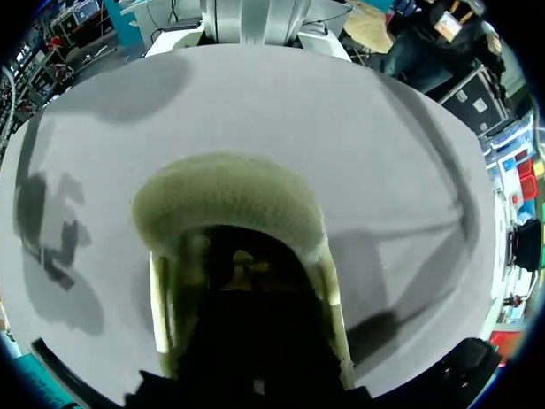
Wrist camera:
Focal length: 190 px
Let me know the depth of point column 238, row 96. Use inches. 6.7
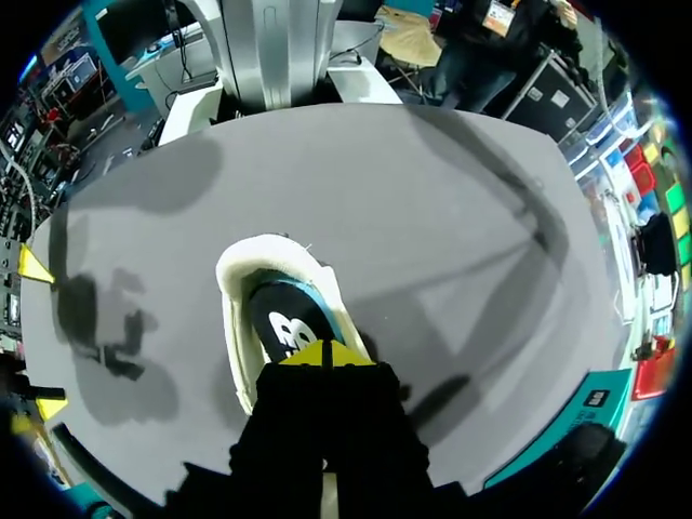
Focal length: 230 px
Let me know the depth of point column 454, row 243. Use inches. 9.7
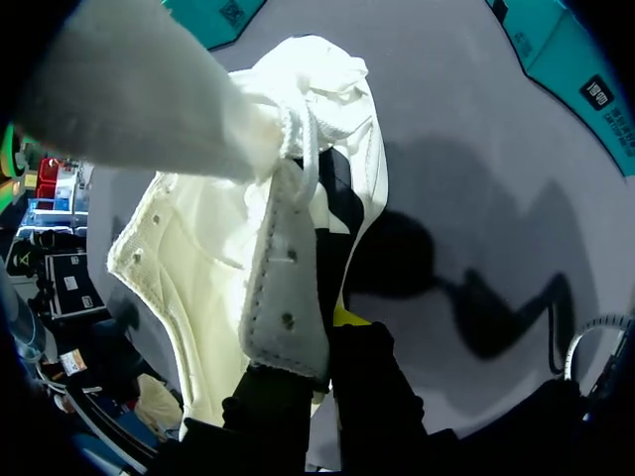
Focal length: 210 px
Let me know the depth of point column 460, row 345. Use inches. 5.2
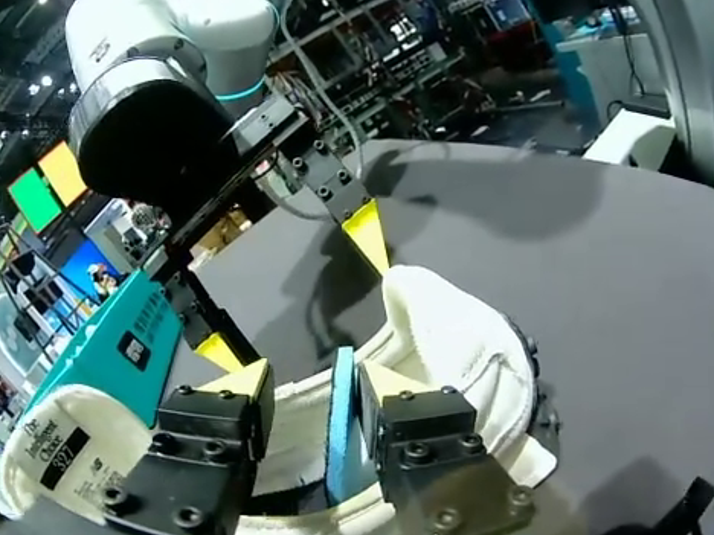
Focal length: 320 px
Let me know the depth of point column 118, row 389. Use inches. 12.5
